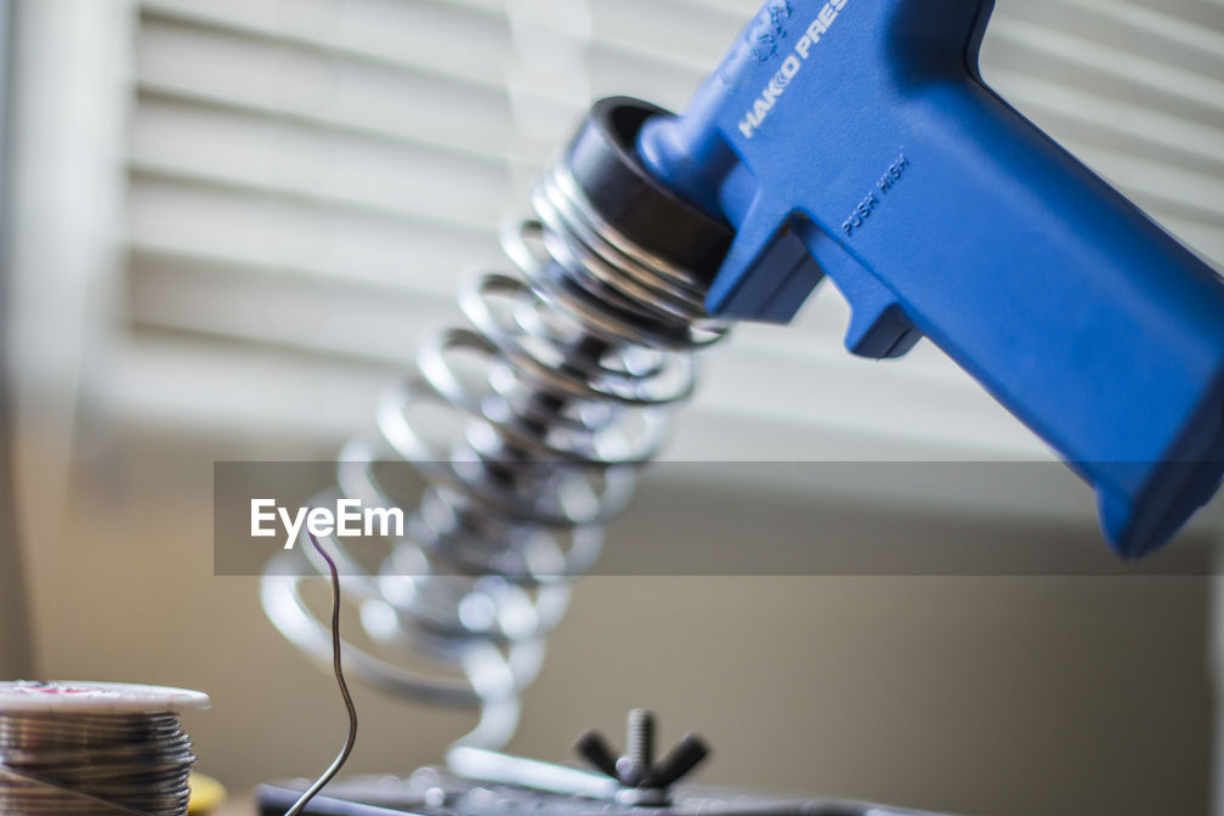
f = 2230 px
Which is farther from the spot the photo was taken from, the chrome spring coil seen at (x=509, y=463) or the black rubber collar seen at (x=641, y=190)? the chrome spring coil
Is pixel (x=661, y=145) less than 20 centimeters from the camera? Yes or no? no
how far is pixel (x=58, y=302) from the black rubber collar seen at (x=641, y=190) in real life about 22.1 centimeters
